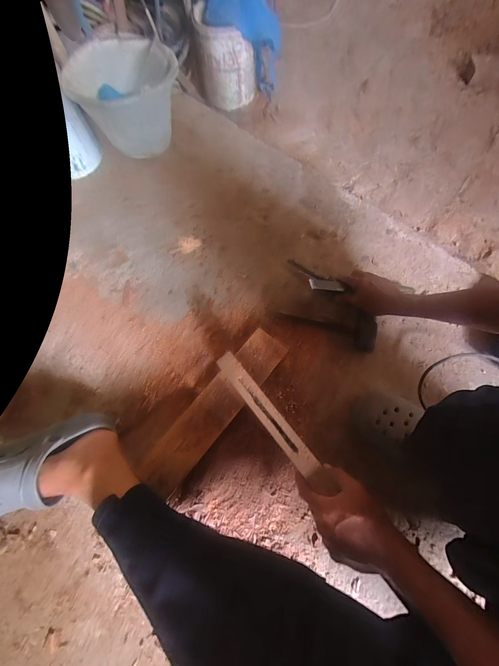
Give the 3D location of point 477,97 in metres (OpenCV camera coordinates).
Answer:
(0.781, -0.803, 0.884)

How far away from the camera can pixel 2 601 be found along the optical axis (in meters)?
0.45

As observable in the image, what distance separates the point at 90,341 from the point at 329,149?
35.33 inches

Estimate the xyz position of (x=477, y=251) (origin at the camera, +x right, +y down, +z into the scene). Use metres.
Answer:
(0.612, -0.219, 0.693)

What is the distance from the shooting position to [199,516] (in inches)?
18.30

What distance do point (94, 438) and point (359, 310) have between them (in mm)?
555

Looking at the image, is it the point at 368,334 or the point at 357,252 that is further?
the point at 357,252

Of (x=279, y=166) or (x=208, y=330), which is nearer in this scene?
(x=208, y=330)

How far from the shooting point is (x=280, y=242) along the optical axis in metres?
0.66

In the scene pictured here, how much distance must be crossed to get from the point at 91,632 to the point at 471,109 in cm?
165.9

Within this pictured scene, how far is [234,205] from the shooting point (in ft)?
2.25

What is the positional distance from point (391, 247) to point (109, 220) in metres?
0.73

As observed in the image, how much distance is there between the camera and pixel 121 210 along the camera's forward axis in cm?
70.0

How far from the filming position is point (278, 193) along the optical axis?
0.72 metres

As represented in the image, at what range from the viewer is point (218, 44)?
0.72 meters

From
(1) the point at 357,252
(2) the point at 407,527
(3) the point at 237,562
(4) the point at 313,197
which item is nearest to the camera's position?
(3) the point at 237,562

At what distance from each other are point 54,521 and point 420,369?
78.2 cm

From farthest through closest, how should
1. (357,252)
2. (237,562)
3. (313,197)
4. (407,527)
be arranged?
(313,197) → (357,252) → (407,527) → (237,562)

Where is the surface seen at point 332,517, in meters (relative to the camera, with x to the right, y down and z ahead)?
(0.107, 0.239, 0.335)

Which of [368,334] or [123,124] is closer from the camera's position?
[368,334]

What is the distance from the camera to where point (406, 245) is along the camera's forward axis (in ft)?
2.12

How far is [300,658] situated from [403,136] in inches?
47.18

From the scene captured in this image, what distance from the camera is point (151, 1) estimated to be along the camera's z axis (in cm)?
82.1
